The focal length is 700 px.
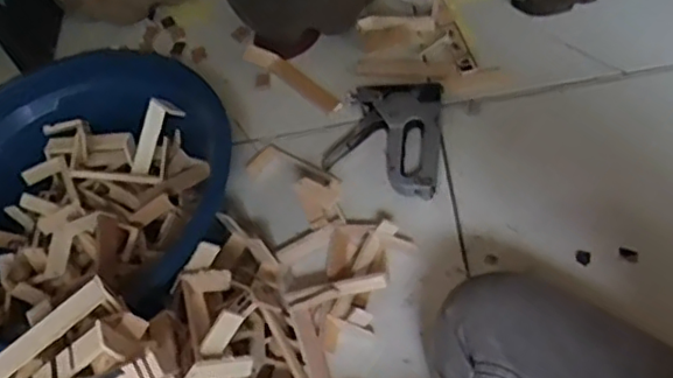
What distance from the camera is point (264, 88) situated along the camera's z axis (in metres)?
0.926

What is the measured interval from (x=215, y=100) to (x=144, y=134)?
112mm

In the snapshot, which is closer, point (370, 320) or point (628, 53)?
point (370, 320)

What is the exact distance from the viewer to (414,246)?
738mm

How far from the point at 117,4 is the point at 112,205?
33.7 centimetres

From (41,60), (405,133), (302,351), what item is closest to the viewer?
(302,351)

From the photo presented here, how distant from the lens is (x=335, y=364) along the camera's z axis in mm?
697

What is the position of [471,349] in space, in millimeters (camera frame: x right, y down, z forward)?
(105, 123, 547)

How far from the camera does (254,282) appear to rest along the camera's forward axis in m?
0.711

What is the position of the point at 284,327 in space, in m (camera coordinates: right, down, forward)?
(-0.049, 0.133, 0.698)

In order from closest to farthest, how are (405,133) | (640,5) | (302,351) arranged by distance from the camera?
(302,351) < (405,133) < (640,5)

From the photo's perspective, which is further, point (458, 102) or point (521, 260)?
point (458, 102)

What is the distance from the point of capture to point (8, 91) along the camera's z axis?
0.813m

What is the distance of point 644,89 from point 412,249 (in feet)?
1.097

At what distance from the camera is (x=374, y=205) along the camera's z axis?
2.593ft

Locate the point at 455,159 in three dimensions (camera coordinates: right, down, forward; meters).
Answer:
(0.137, -0.034, 0.795)

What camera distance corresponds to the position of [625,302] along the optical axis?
2.252 feet

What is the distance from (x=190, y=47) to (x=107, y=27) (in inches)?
4.99

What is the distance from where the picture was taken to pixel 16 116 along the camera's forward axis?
32.33 inches

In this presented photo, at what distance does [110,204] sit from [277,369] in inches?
10.76

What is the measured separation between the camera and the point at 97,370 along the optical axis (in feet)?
1.678

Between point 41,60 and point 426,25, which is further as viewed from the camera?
point 41,60

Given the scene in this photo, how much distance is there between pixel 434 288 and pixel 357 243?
0.319ft
